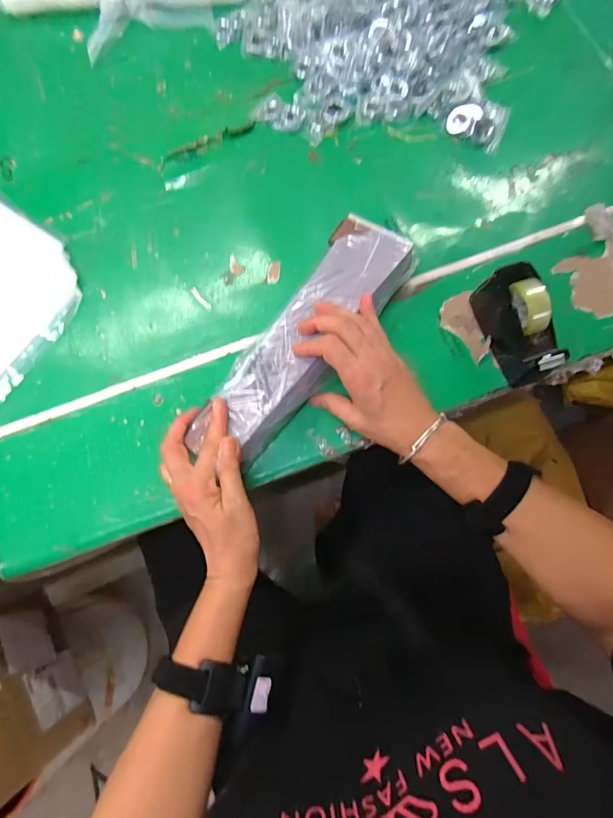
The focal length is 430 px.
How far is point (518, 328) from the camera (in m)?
0.422
